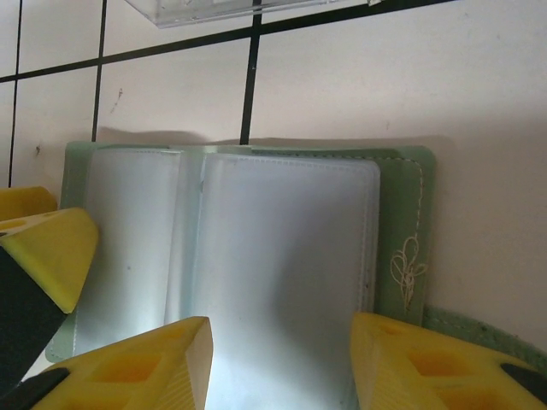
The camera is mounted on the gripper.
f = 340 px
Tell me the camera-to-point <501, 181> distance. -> 82mm
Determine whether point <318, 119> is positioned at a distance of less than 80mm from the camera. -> Nope
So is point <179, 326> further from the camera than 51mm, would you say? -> Yep
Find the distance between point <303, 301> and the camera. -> 106mm
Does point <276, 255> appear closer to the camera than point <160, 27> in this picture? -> Yep
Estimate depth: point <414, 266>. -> 92mm
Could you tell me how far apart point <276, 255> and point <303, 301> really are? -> 17mm
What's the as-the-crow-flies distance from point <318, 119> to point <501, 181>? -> 54mm
